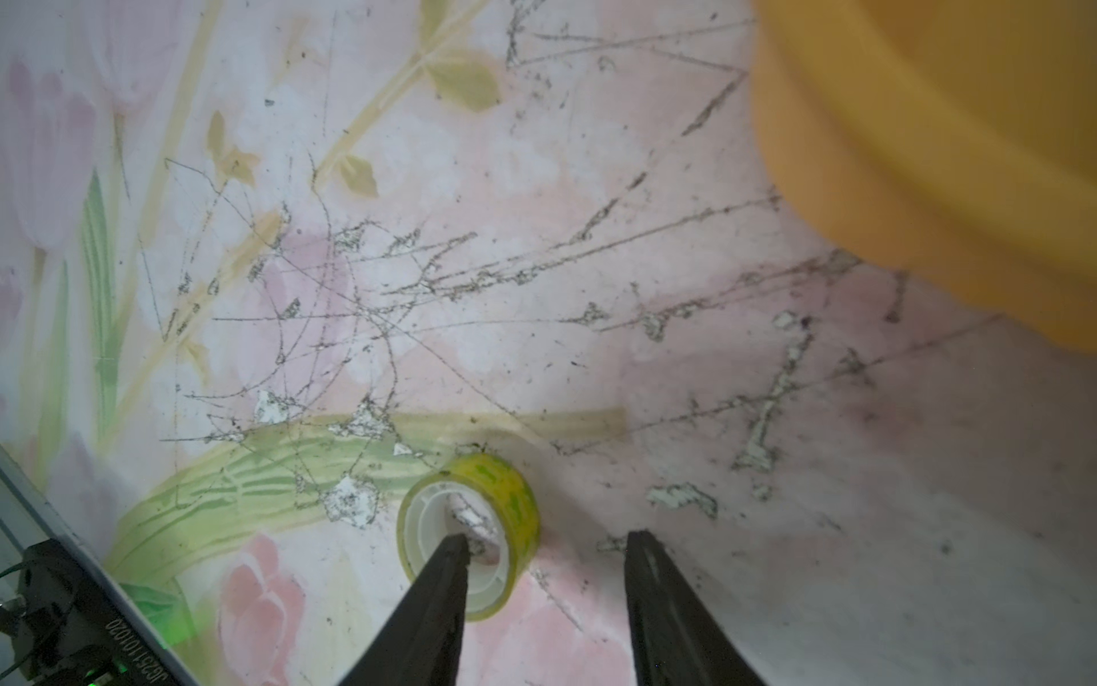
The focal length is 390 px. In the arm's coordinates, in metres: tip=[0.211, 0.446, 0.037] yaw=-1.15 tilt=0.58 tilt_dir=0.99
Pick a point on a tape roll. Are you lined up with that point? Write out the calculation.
Tape roll: pixel (512, 490)
Where the gripper would land: (569, 518)
Offset right in the image ~ -0.015 m
Offset up in the image ~ 0.008 m
Image right, in the arm's axes = (cos(yaw), sin(yaw)) = (cos(-1.15), sin(-1.15)) = (0.408, -0.913)
Image up, in the arm's axes = (-sin(yaw), cos(yaw)) = (0.913, 0.408)
Move = offset right * image right + offset up * image up = -0.015 * (0.408, -0.913) + 0.008 * (0.913, 0.408) = (0.001, 0.017) m
Goal = tip + move = (0.211, 0.446) + (0.001, 0.017) = (0.212, 0.463) m
Distance to move = sqrt(0.001**2 + 0.017**2) = 0.017 m
Lined up (within 0.02 m)? 0.017 < 0.02, so yes
